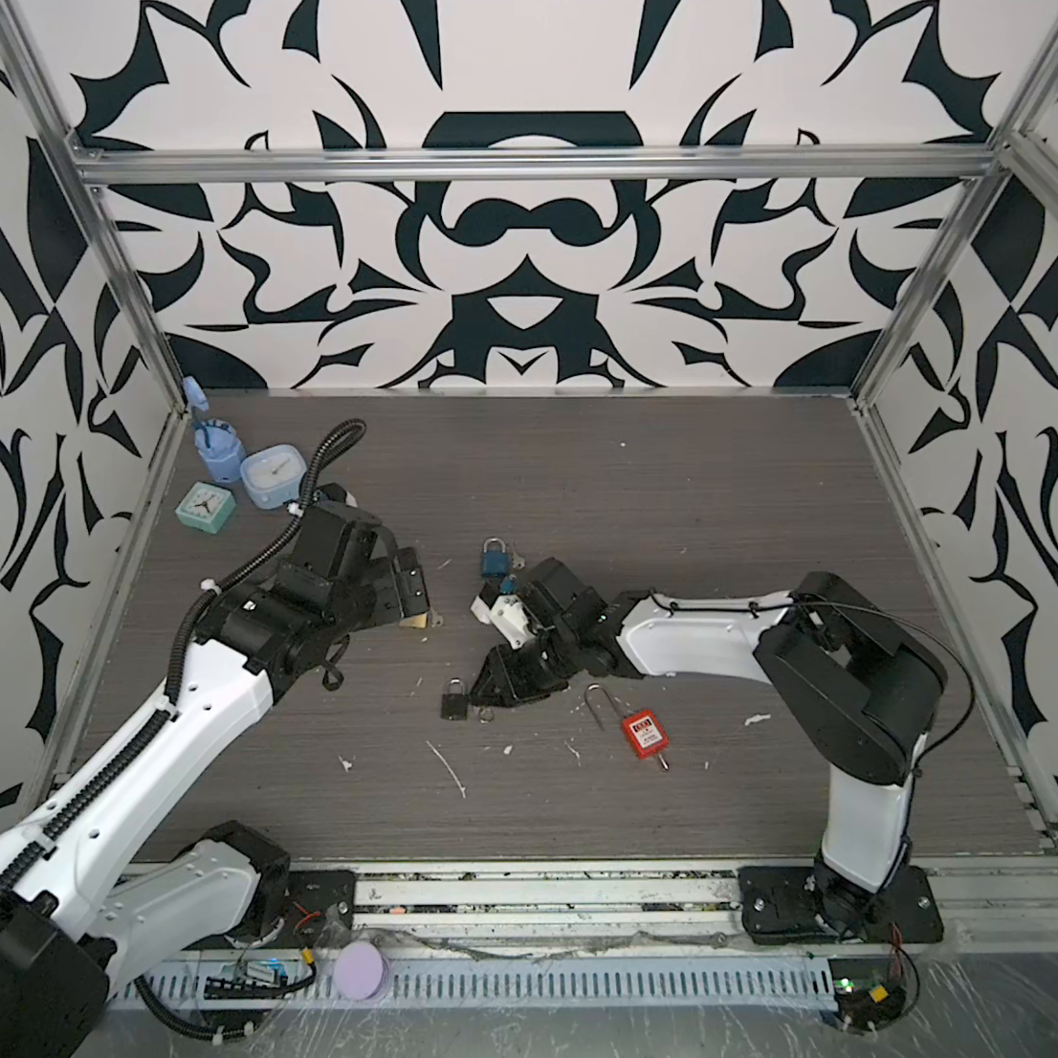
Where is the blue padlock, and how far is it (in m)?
(494, 564), 1.017 m
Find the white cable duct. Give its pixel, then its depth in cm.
(143, 985), 70.6 cm
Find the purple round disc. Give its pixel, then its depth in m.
(361, 972), 0.643 m
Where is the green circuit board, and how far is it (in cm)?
(256, 979), 72.0 cm
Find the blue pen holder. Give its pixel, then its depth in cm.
(221, 448), 106.1 cm
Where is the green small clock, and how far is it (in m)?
(205, 506), 1.057 m
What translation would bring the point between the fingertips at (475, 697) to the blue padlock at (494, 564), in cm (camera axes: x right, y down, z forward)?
2.3, -14.7, 12.5
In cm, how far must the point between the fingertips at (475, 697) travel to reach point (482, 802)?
11.8
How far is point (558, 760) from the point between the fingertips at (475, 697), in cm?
12.2
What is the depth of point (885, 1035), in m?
0.691
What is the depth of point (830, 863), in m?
0.652
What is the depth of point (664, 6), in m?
0.827
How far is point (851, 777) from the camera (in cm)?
52.8
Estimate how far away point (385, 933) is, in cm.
74.3
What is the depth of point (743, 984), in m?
0.718
